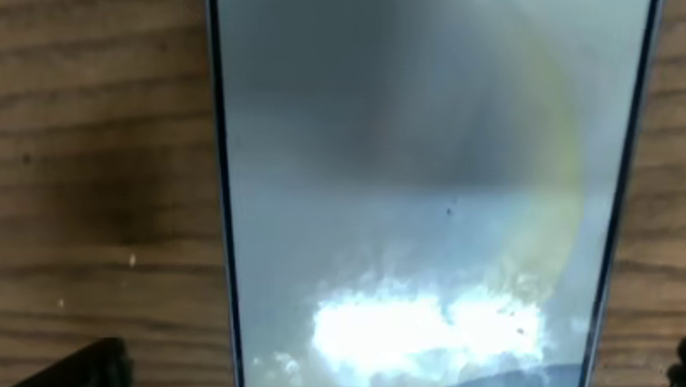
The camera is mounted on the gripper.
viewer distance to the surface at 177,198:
0.114m
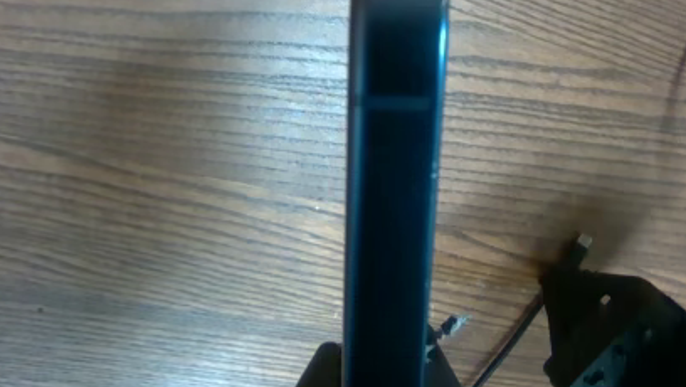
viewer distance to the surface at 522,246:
0.341m
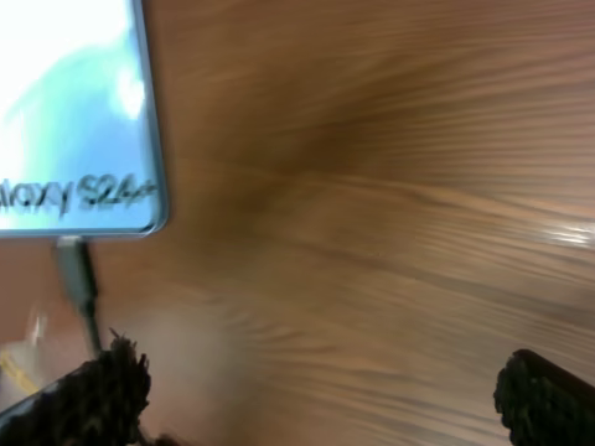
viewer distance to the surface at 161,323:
0.563m
